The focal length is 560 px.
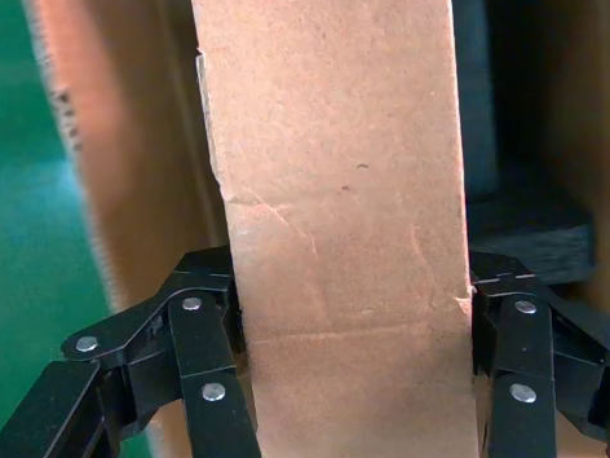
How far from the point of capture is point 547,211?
439mm

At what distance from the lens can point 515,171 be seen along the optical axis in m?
0.53

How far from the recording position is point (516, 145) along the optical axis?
569mm

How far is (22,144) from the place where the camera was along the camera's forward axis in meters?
0.89
